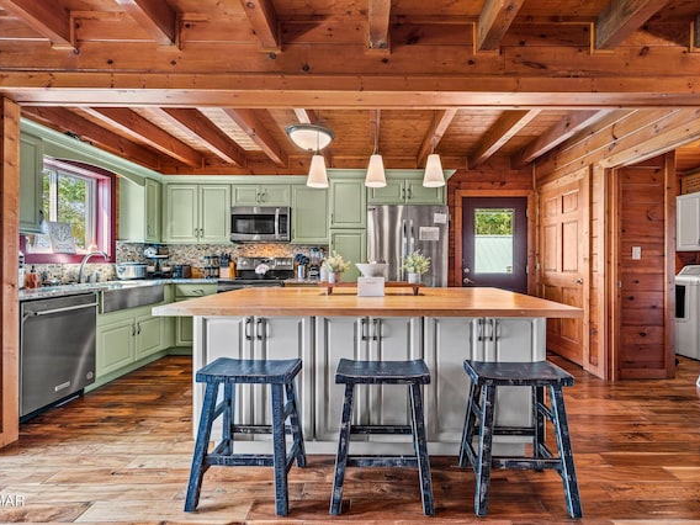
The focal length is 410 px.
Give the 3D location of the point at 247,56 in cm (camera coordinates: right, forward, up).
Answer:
(-60, 241, 121)

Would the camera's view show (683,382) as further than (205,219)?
No

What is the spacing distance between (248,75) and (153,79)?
1.80ft

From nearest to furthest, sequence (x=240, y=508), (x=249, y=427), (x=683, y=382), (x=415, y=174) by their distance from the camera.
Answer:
(x=240, y=508) → (x=249, y=427) → (x=683, y=382) → (x=415, y=174)

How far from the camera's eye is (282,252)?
18.1 feet

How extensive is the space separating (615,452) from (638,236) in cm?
231

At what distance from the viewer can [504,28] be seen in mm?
2108

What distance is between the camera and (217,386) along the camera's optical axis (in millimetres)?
1891

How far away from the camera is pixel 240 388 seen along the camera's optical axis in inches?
90.8

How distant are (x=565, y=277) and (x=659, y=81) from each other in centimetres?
258

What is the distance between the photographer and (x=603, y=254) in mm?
3807

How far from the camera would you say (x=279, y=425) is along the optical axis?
72.6 inches

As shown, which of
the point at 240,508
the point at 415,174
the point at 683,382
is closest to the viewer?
the point at 240,508

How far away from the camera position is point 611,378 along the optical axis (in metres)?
3.72

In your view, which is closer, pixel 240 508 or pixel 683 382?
pixel 240 508

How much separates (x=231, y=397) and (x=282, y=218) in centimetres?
325

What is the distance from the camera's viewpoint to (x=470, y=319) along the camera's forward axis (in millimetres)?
2261

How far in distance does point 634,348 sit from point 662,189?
5.01 feet

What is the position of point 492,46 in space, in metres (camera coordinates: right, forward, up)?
(0.81, 2.27, 1.22)

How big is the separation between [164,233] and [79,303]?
2.08 meters

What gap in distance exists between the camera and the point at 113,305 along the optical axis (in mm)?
3701

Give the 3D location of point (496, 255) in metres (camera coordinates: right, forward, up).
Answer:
(1.98, 5.44, 0.09)

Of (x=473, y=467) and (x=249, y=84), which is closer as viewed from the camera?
(x=473, y=467)
